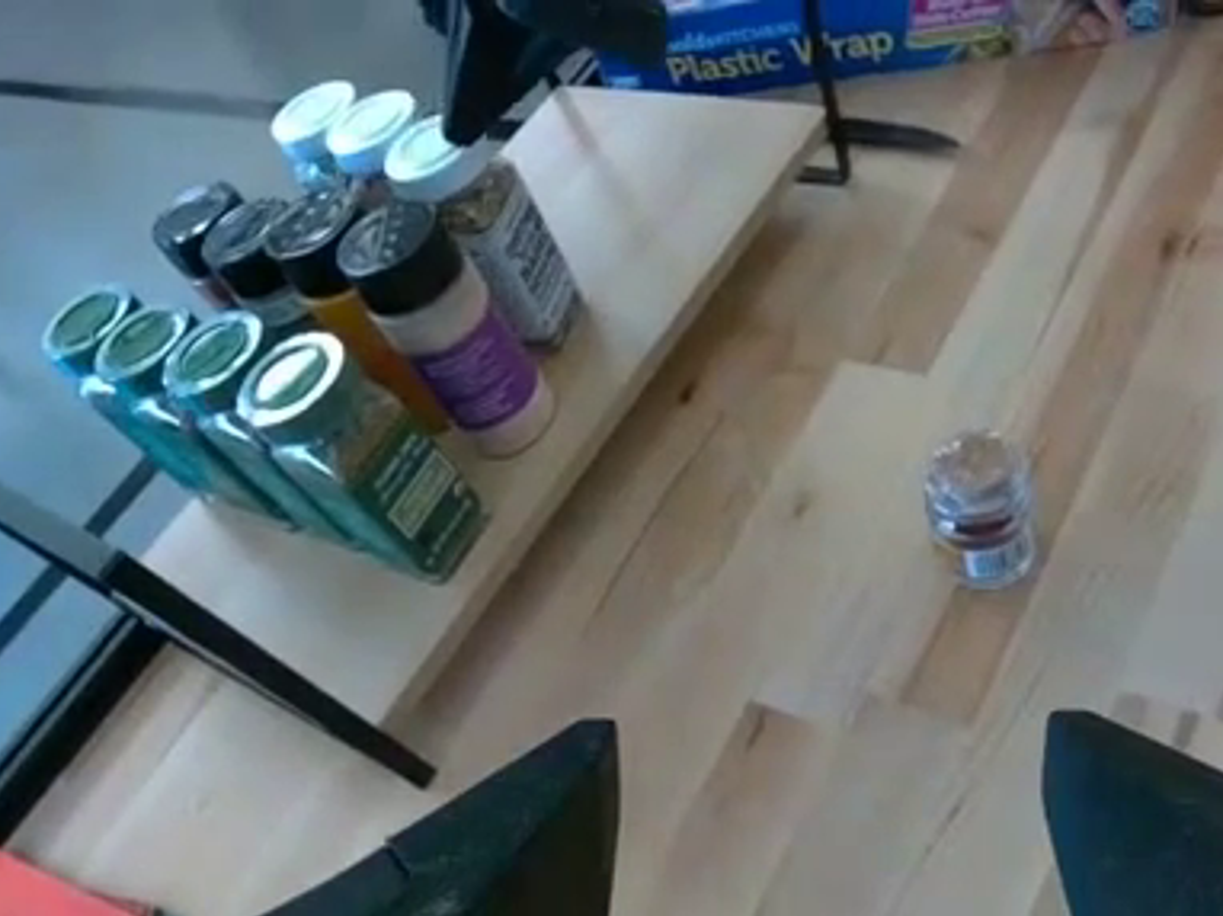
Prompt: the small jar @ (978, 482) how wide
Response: about 3.9 centimetres

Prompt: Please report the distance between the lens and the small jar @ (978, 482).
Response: about 37.7 centimetres

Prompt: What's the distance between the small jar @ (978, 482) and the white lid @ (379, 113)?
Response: about 31.6 centimetres

